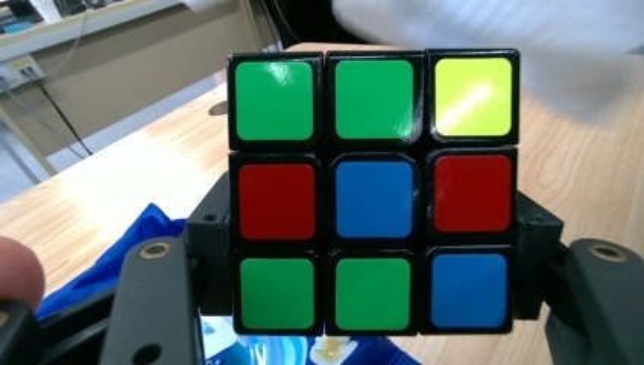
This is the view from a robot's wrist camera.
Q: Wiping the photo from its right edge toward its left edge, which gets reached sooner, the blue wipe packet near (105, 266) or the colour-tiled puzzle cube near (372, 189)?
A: the colour-tiled puzzle cube
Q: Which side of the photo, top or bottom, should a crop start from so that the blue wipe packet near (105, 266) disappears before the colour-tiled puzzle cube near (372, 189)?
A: bottom
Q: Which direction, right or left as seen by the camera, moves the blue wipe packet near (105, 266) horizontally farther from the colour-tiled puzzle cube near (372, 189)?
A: left
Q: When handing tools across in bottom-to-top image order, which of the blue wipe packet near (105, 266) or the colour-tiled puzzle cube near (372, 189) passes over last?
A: the colour-tiled puzzle cube
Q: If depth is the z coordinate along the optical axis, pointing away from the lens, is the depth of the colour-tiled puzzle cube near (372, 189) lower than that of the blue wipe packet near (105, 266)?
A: yes
